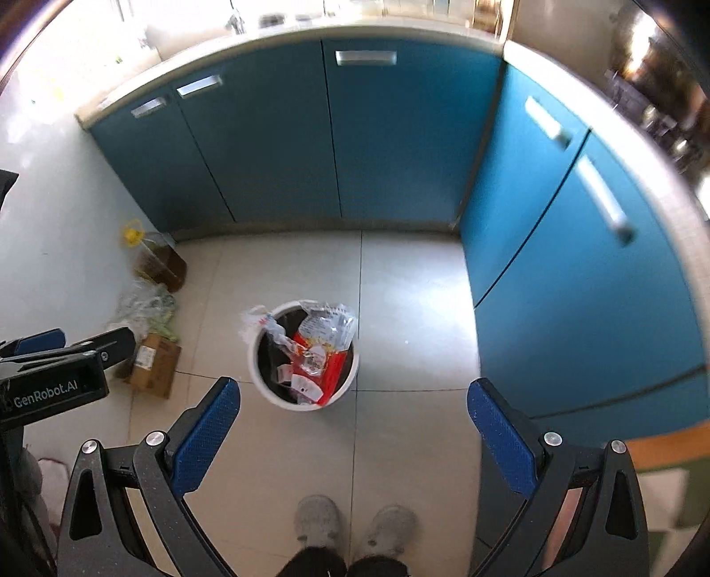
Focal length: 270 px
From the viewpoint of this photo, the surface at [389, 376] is 31.6 inches away.
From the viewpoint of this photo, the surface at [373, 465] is 27.1 inches away.
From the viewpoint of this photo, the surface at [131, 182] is 27.8 inches away.
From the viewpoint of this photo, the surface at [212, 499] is 24.9 inches away.
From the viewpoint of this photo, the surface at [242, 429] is 29.3 inches away.
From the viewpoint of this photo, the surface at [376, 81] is 18.8 inches away.
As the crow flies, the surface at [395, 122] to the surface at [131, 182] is 37.2 inches.
